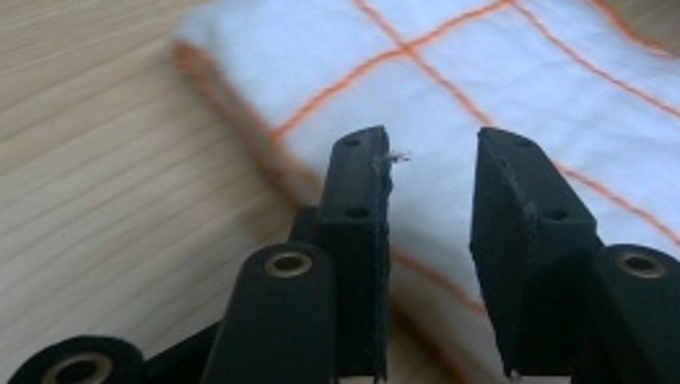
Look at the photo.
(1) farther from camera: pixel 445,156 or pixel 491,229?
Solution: Pixel 445,156
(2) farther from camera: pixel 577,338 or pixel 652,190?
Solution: Pixel 652,190
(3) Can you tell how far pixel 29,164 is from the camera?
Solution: Approximately 13.1 centimeters
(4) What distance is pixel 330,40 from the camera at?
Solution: Approximately 13.3 centimeters
